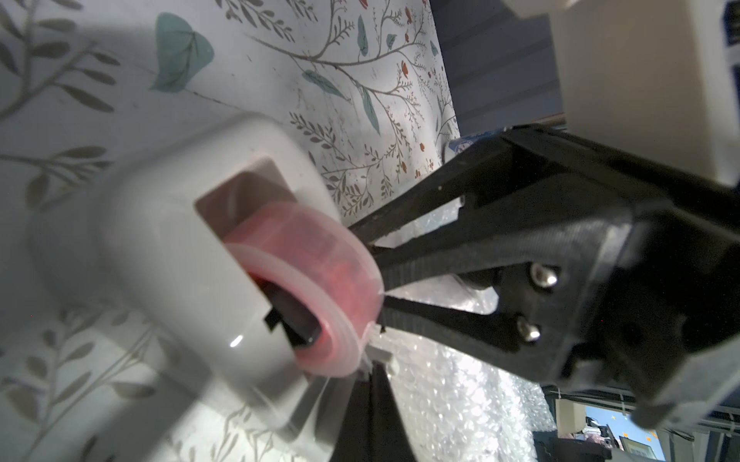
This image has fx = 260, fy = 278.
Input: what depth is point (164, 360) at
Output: 0.079 m
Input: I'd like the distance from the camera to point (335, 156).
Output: 0.160 m
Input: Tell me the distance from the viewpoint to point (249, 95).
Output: 0.116 m
